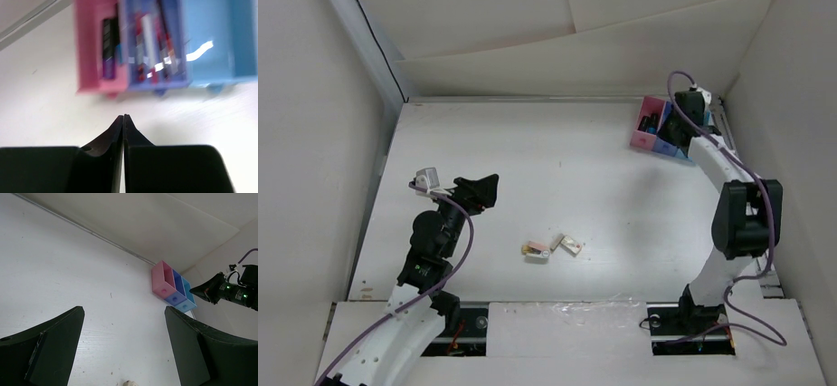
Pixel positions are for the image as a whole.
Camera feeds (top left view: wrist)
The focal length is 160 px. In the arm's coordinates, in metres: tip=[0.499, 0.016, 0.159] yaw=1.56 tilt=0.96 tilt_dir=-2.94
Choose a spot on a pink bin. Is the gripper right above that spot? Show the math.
Pink bin: at (90, 48)
Where the gripper would land: (148, 112)
Offset right in the image ≈ -0.085 m
Offset up in the image ≈ 0.106 m
Image right, in the arm's axes = (cos(yaw), sin(yaw)) = (cos(1.56), sin(1.56)) = (0.011, 1.000)
Image up, in the arm's axes = (-sin(yaw), cos(yaw)) = (-1.000, 0.011)
Move = offset right * image right + offset up * image up = -0.085 * (0.011, 1.000) + 0.106 * (-1.000, 0.011) = (-0.107, -0.084) m
Target = tip + move = (0.499, 0.016) + (-0.107, -0.084) = (0.392, -0.068) m
Distance to move = sqrt((-0.107)^2 + (-0.084)^2) = 0.136 m
Lined up (within 0.02 m)? 0.136 >= 0.02, so no
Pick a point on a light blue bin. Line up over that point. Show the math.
Light blue bin: at (212, 39)
Where the gripper would land: (148, 112)
Offset right in the image ≈ 0.100 m
Offset up in the image ≈ 0.109 m
Image right, in the arm's axes = (cos(yaw), sin(yaw)) = (cos(1.56), sin(1.56)) = (0.011, 1.000)
Image up, in the arm's axes = (-sin(yaw), cos(yaw)) = (-1.000, 0.011)
Move = offset right * image right + offset up * image up = 0.100 * (0.011, 1.000) + 0.109 * (-1.000, 0.011) = (-0.108, 0.101) m
Target = tip + move = (0.499, 0.016) + (-0.108, 0.101) = (0.391, 0.117) m
Distance to move = sqrt((-0.108)^2 + 0.101^2) = 0.148 m
Lined up already (within 0.02 m)? 0.148 >= 0.02, so no
